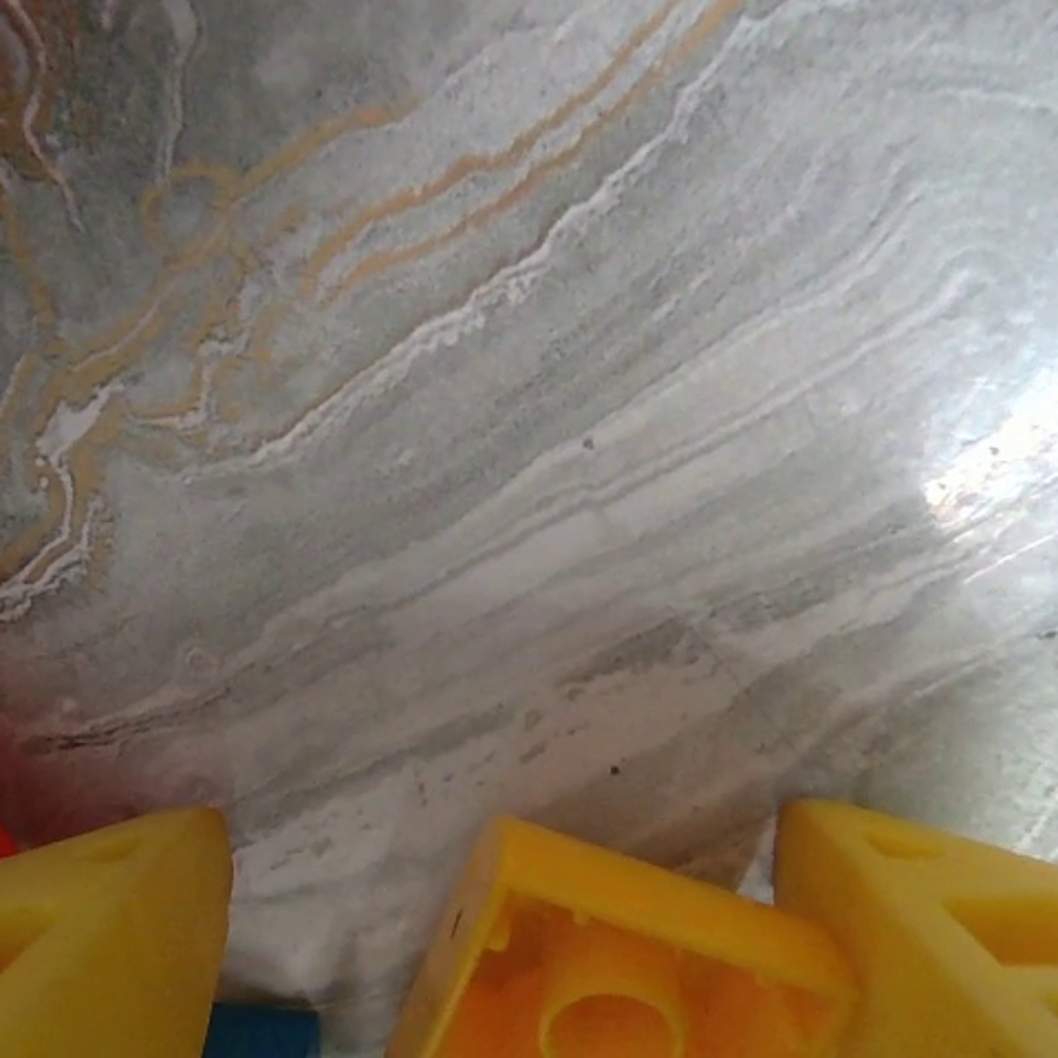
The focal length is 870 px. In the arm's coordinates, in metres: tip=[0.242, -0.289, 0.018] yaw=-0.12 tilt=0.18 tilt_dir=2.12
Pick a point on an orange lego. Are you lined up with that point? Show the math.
Orange lego: at (618, 970)
Going straight down, the gripper lands at: (496, 855)
Error right in the image: about 0.012 m
Error up in the image: about 0.001 m
Image right, in the arm's axes = (cos(yaw), sin(yaw)) = (cos(-0.12), sin(-0.12)) = (0.993, -0.120)
Image up, in the arm's axes = (-sin(yaw), cos(yaw)) = (0.120, 0.993)
Move = error right * image right + error up * image up = 0.012 * (0.993, -0.120) + 0.001 * (0.120, 0.993) = (0.012, 0.000) m
New position = tip + move = (0.242, -0.289) + (0.012, 0.000) = (0.254, -0.289) m
Length of the move = sqrt(0.012^2 + 0.000^2) = 0.012 m
Lined up (within 0.02 m)? 0.012 < 0.02, so yes
